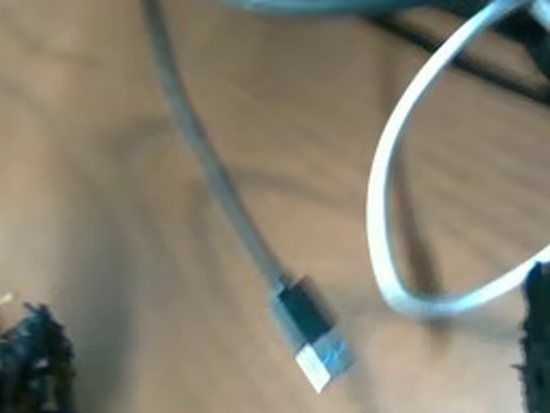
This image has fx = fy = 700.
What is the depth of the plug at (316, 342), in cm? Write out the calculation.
True span: about 3.9 cm
Endpoints: (287, 284), (334, 378)
Span in pixels = sqrt((334 - 287)^2 + (378 - 284)^2) = 105 px
Depth = focal length * true span / span in pixels = 700 * 3.9 / 105 = 26.0 cm
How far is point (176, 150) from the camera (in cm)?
36.9
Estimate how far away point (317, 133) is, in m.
0.289
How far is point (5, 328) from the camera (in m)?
0.475
